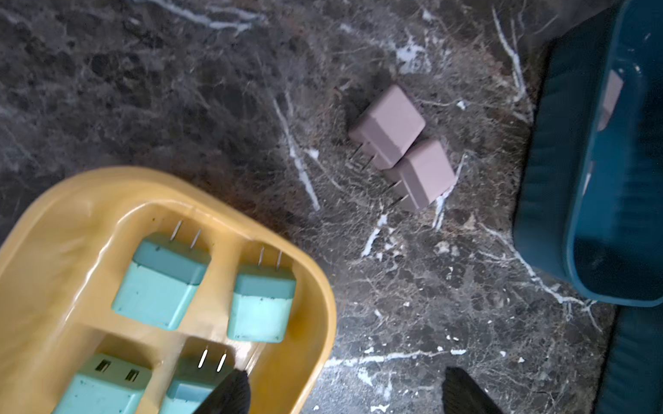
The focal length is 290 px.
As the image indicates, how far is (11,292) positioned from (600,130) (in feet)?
1.577

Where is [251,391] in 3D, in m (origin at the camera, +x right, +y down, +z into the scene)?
(-0.060, 0.131, 0.217)

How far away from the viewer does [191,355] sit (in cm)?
21.2

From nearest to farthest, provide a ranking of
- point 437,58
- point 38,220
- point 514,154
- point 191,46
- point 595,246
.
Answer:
point 38,220 → point 191,46 → point 437,58 → point 514,154 → point 595,246

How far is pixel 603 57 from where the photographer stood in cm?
21.4

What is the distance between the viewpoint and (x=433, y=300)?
0.865 feet

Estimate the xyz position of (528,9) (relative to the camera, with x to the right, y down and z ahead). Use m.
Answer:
(0.185, -0.172, 0.268)

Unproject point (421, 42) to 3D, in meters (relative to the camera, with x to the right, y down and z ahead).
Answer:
(0.076, -0.129, 0.244)

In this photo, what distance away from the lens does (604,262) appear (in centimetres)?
29.4

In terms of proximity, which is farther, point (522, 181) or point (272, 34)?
point (522, 181)

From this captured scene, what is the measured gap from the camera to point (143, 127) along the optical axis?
199 millimetres

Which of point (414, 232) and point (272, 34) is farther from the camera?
point (414, 232)

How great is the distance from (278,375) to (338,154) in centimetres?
15.8

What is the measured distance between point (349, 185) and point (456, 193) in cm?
10.4

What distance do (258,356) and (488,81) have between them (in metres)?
0.299

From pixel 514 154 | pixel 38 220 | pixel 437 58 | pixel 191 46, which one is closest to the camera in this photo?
pixel 38 220

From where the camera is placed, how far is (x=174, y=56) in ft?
0.658

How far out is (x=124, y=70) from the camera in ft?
0.637

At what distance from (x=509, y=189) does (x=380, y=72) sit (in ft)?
0.540

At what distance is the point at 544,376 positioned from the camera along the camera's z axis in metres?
0.308

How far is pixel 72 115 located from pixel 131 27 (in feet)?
0.208

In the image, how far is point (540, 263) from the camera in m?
0.255

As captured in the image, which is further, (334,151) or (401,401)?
(401,401)
